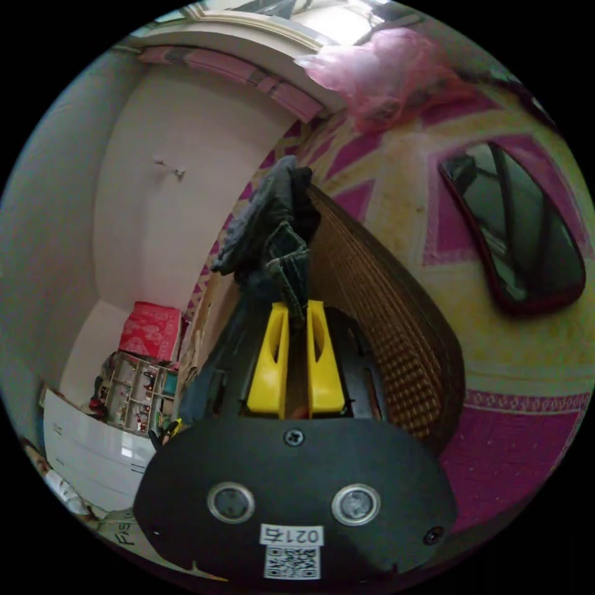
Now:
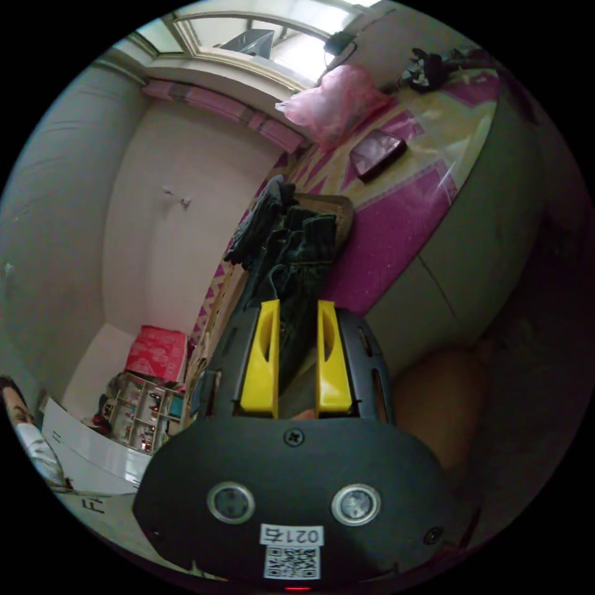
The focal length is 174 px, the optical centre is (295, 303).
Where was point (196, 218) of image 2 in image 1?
[191, 190]
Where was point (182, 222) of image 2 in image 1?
[176, 194]
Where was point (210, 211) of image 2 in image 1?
[207, 182]
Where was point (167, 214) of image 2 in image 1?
[160, 186]
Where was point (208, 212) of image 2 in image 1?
[205, 184]
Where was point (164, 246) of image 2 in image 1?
[156, 221]
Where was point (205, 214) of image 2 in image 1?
[201, 185]
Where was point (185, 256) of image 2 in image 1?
[179, 231]
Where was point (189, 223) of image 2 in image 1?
[183, 195]
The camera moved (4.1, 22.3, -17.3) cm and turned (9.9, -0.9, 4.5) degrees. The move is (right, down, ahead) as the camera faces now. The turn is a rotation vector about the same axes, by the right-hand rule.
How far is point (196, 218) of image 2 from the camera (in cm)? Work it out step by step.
In image 1: (191, 190)
Lens distortion: too large to triangulate
Depth: about 223.0 cm
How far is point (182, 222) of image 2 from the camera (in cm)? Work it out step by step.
In image 1: (176, 194)
Lens distortion: too large to triangulate
Depth: about 221.0 cm
